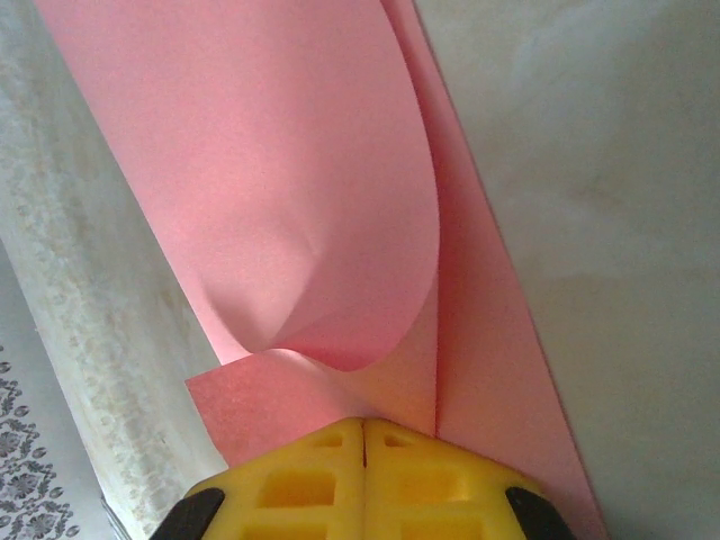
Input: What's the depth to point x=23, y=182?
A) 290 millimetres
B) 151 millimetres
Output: A
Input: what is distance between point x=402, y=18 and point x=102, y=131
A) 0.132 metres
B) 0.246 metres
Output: A
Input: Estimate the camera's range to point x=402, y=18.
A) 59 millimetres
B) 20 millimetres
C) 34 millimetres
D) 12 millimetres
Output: A
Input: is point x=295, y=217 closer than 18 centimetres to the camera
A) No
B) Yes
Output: B
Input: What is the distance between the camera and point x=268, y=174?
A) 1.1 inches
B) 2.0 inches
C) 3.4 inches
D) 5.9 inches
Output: C
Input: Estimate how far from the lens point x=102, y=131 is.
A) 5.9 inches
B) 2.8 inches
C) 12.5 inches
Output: A
